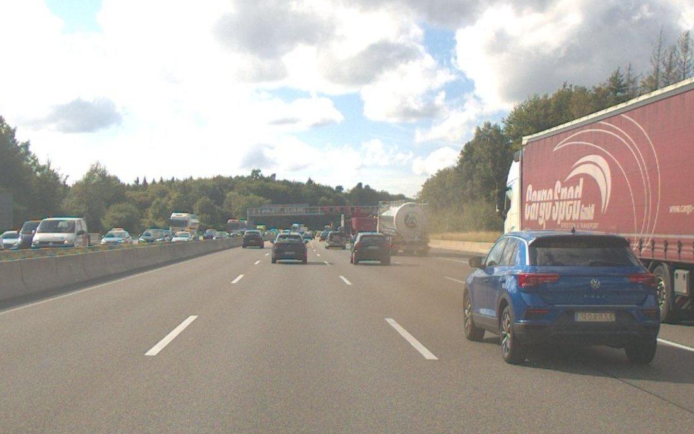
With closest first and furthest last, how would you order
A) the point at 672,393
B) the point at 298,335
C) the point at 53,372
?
the point at 672,393
the point at 53,372
the point at 298,335

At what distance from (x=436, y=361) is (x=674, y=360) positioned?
2.70 m

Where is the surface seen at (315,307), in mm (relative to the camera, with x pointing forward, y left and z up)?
(20436, 632, -1731)

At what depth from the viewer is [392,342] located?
14.2m

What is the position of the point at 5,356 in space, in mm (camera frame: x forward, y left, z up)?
(12159, 4123, -1607)

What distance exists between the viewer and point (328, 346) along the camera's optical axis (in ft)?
44.7

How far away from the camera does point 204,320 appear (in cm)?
1716

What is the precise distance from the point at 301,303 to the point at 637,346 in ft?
38.4

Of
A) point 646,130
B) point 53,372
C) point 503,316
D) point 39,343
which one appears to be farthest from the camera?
point 646,130

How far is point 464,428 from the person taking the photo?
26.2ft

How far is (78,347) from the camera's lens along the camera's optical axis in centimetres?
1313

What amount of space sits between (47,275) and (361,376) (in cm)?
1662

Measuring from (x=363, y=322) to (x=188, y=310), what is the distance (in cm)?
406

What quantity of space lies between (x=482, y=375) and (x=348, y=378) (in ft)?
4.94

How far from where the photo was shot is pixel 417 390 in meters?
9.98

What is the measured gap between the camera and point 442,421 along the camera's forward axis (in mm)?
8173

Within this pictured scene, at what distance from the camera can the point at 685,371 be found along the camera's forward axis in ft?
35.8

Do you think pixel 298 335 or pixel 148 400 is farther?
pixel 298 335

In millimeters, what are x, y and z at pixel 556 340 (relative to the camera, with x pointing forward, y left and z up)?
(10465, -2142, -1202)

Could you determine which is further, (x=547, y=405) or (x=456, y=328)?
(x=456, y=328)

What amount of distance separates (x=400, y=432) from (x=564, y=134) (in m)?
17.9

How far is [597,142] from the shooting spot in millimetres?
21904
